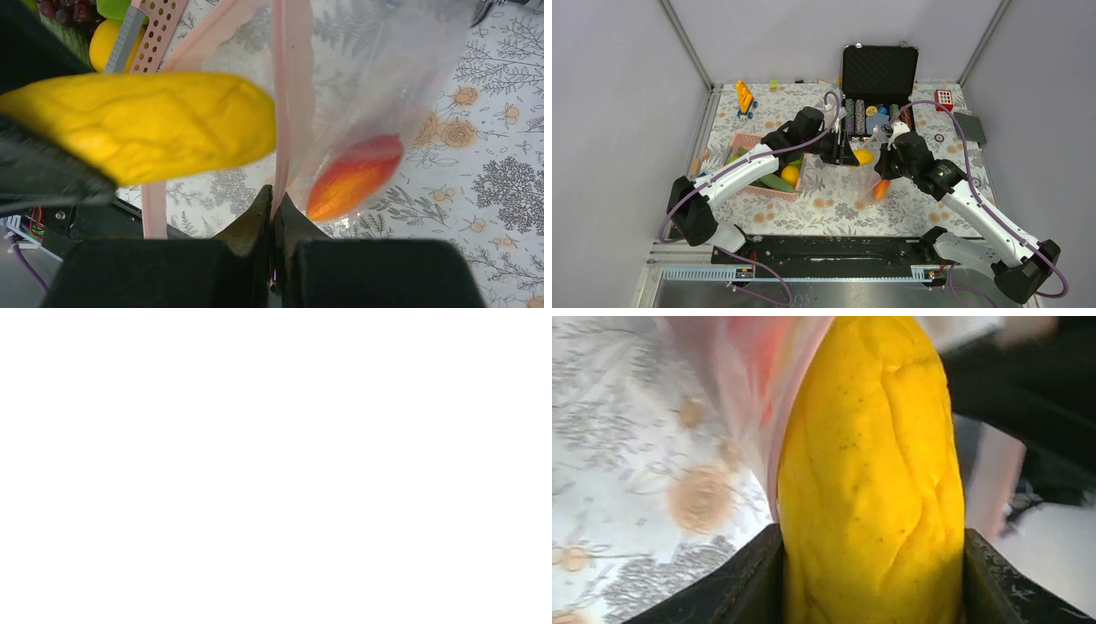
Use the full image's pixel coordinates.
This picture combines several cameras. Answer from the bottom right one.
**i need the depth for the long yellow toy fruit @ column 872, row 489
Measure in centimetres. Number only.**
12.0

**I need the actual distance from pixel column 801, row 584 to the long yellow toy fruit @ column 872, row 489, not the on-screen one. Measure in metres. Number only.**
0.026

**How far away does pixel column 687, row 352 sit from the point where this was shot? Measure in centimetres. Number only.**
34.9

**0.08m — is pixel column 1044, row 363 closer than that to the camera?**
Nope.

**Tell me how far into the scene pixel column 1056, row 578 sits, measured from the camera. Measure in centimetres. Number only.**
62.1

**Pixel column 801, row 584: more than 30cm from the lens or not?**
Nope.

